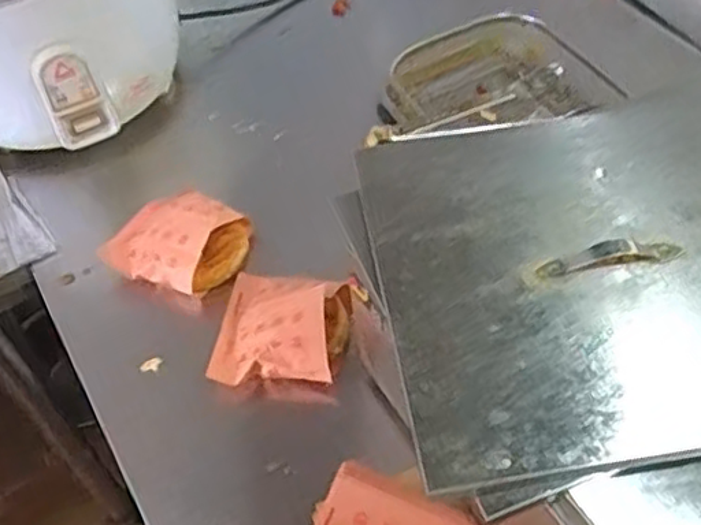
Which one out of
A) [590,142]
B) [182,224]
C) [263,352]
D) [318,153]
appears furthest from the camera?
[318,153]

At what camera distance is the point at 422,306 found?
1.641 feet

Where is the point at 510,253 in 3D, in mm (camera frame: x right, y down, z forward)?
(102, -6, 516)

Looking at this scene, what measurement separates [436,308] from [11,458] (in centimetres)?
90.3

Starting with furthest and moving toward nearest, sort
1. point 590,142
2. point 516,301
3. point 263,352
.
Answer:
point 263,352 > point 590,142 > point 516,301

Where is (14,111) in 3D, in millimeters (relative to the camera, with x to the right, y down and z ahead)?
(-343, -154, 822)

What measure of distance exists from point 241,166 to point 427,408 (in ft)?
1.66

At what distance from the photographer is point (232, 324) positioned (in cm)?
75.0

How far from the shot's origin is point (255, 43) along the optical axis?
3.283 ft

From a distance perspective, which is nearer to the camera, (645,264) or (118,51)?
(645,264)

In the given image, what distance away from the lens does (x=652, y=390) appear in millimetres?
459

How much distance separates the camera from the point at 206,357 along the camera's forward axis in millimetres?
744

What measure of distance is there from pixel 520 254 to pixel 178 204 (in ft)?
1.30

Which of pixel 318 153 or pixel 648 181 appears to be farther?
pixel 318 153

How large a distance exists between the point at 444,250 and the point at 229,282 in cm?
32.0

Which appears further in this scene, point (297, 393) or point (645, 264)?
point (297, 393)

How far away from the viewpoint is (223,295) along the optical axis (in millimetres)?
782

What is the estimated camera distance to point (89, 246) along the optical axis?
812mm

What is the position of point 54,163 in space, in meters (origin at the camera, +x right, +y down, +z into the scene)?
(-0.331, -0.111, 0.901)

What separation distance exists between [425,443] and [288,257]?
40.4cm

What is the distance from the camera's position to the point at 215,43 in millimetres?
988

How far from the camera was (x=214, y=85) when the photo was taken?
98.4cm

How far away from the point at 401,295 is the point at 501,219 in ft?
0.29
